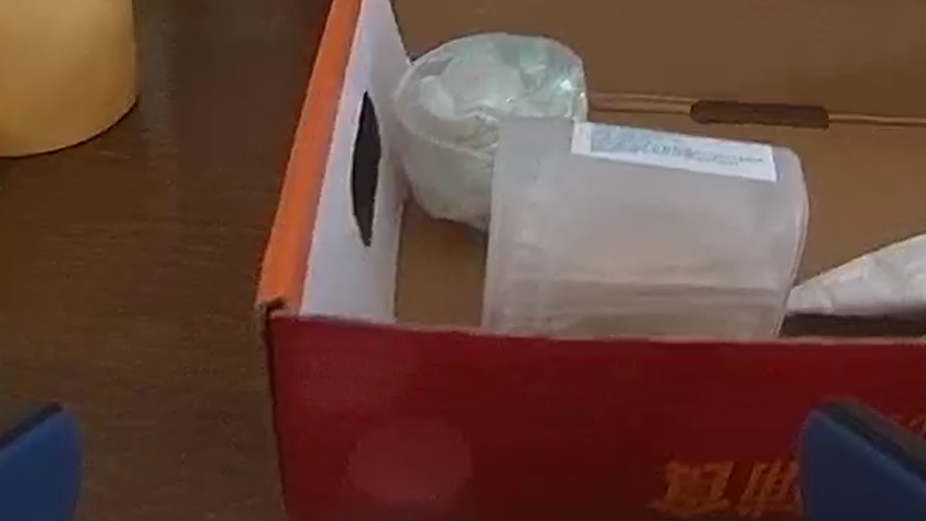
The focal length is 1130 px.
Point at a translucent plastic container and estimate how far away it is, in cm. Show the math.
Pixel: (619, 230)
Opposite edges: (490, 223), (802, 246)
Size in pixels = sqrt((802 - 490)^2 + (246 - 223)^2) = 313 px
True size: about 8.5 cm
Distance = focal length * true size / size in pixels = 1130 * 8.5 / 313 = 30.7 cm
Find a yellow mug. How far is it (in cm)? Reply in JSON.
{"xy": [12, 12], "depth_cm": 38.2}
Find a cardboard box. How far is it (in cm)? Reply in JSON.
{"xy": [914, 94], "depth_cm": 44.9}
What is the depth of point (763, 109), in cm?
45.3
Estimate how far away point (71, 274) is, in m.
0.35
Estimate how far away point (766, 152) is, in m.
0.30
